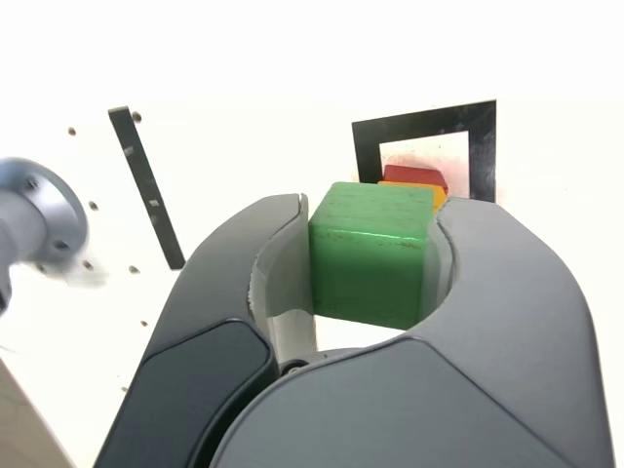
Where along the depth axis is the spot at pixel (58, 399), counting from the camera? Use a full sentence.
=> Seen from the camera, the spot at pixel (58, 399) lies at a depth of 490 mm.
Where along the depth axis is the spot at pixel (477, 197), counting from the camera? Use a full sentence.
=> Seen from the camera, the spot at pixel (477, 197) lies at a depth of 283 mm.
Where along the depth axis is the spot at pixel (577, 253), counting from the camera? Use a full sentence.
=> Seen from the camera, the spot at pixel (577, 253) lies at a depth of 287 mm.
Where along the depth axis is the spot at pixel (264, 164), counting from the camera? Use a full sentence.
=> Seen from the camera, the spot at pixel (264, 164) lies at a depth of 300 mm.
